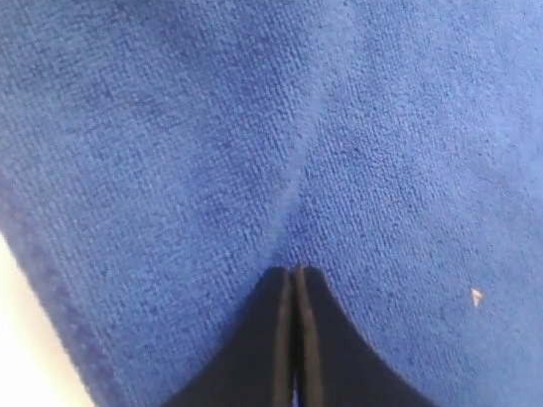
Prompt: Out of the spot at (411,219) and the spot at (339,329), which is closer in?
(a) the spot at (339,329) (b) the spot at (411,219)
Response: a

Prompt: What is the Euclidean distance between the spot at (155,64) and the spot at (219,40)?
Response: 0.015 meters.

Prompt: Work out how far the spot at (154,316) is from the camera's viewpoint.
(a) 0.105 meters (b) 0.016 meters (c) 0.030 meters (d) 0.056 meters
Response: a

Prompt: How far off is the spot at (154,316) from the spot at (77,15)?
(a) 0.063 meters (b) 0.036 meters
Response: a

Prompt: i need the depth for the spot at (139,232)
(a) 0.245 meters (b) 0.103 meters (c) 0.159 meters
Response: b

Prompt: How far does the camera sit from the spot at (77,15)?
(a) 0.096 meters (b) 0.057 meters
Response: a

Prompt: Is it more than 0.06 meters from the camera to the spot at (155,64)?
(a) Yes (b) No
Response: a

